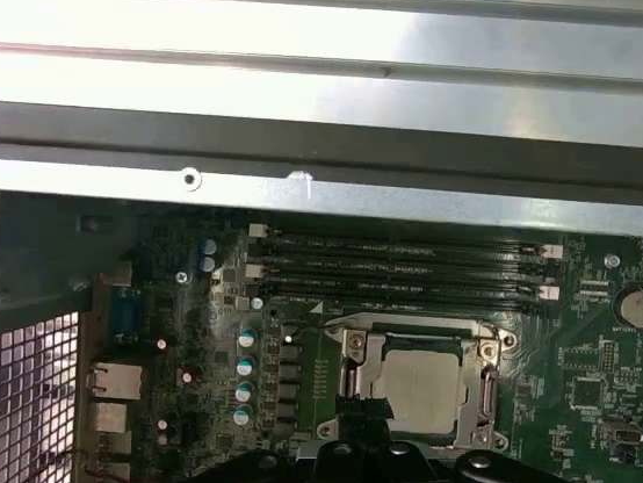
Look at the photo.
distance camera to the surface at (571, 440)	25 cm
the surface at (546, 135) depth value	26 cm
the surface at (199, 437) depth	25 cm
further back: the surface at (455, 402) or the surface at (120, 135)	the surface at (455, 402)
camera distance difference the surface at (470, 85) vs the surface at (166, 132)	17 cm
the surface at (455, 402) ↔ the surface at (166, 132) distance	21 cm
